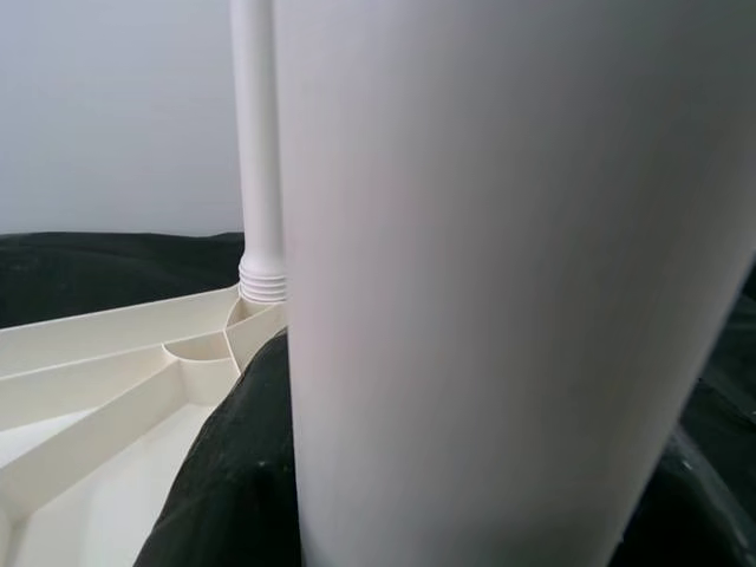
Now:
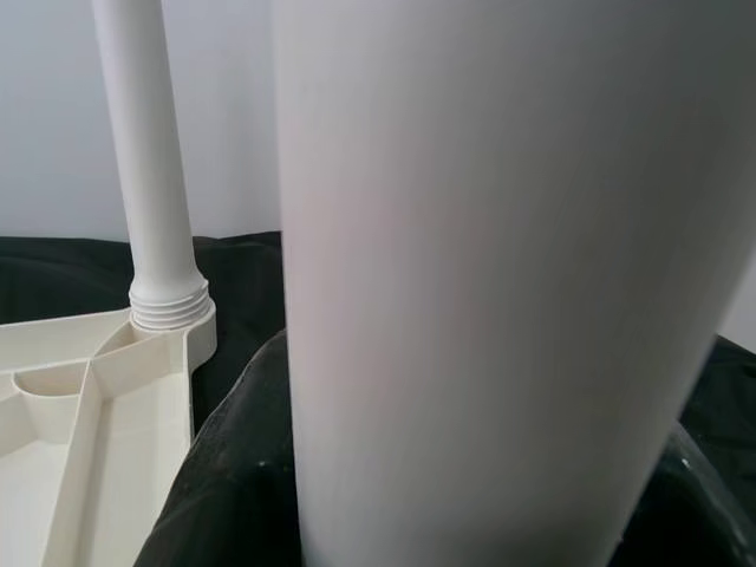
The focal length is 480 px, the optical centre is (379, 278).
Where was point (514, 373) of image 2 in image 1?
out of view
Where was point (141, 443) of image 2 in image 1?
hidden
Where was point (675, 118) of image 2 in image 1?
out of view
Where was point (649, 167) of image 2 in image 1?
out of view
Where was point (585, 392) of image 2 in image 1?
out of view
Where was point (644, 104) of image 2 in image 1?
out of view
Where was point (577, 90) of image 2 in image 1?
out of view
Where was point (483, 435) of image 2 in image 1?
out of view
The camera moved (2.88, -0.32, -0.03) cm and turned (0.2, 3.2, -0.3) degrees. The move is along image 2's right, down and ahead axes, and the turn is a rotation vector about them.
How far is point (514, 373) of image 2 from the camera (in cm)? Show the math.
Same point in image 1: out of view, so can't triangulate
Depth by eye ~ 4.8 cm
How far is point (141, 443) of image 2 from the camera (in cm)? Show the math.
Same point in image 1: hidden, so can't triangulate
Depth by eye ~ 25.6 cm
